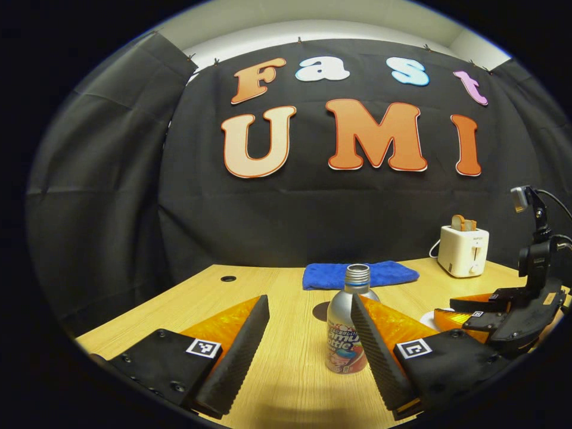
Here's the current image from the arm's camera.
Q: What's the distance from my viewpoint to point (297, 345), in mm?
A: That's 247 millimetres.
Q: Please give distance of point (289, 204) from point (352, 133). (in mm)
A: About 347 millimetres.
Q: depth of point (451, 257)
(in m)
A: It's 0.411 metres away.
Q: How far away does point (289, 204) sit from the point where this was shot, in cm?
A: 63.0 centimetres, roughly.
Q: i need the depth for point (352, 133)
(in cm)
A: The camera is 55.7 centimetres from point (352, 133).
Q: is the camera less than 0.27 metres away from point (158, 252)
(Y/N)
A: N
